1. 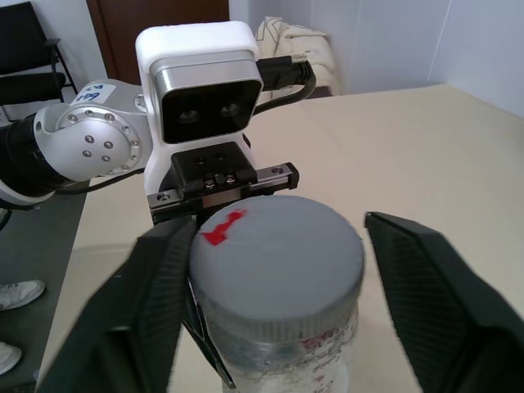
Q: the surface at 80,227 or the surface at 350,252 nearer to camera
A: the surface at 350,252
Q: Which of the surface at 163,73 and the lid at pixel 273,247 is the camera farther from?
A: the surface at 163,73
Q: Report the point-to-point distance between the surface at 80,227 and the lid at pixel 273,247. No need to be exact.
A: around 365mm
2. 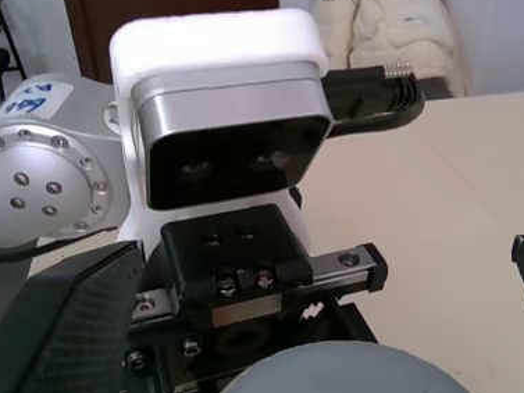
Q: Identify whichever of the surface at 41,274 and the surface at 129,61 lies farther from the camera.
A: the surface at 129,61
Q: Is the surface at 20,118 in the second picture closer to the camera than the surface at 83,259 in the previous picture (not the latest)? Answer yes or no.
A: yes
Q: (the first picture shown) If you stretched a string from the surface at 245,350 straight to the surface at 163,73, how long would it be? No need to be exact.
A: around 95mm
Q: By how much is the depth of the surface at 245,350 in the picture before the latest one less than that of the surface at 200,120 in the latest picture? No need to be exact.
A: 27mm
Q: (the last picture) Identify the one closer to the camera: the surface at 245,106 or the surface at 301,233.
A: the surface at 245,106
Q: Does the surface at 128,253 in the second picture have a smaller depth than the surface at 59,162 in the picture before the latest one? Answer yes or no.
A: yes
